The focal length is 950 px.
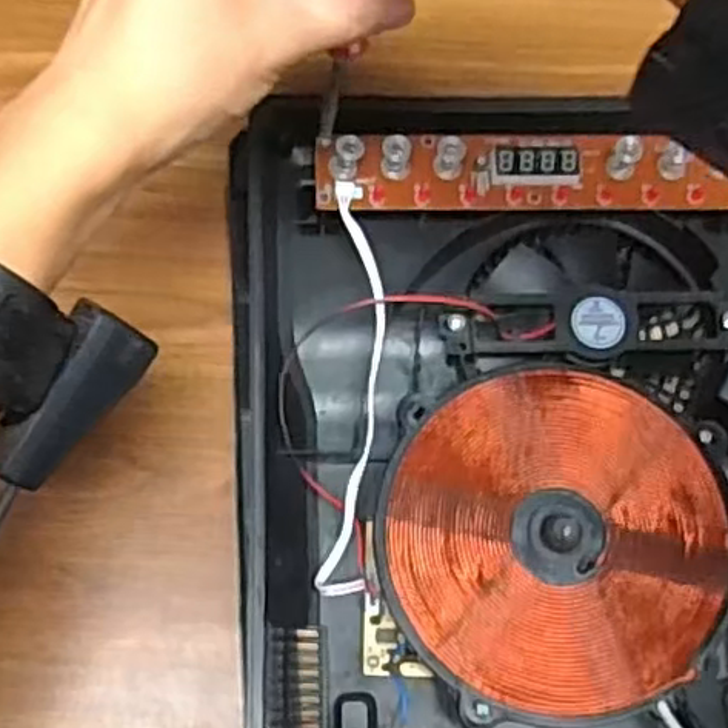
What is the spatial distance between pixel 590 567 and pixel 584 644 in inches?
1.33

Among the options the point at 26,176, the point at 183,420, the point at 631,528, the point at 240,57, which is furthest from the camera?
the point at 183,420

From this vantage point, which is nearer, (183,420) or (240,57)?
(240,57)

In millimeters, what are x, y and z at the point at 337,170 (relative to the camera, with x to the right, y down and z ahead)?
(-13, -92, 471)

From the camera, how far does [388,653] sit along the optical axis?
422 mm

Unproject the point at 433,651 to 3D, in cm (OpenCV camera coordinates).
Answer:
(3.0, 12.2, 39.5)

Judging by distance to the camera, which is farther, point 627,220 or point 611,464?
point 627,220

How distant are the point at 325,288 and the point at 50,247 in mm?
202

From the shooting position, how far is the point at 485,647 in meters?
0.40

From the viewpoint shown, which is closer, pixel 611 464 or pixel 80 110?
pixel 80 110

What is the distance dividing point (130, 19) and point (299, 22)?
0.190 feet

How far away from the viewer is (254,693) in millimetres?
384

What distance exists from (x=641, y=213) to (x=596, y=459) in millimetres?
132

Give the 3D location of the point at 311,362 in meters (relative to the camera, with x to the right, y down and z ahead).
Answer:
(-0.026, 0.000, 0.466)

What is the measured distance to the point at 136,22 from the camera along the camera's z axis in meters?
0.31

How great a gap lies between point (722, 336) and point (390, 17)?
22.2cm

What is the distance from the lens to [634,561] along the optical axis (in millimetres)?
414

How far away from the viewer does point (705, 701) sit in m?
0.42

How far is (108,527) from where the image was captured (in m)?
0.46

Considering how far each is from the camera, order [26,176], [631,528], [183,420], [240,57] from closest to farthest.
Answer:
[26,176], [240,57], [631,528], [183,420]

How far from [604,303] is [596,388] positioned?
0.148 feet

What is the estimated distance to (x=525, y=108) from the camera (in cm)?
44.6

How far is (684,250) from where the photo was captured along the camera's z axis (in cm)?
47.9
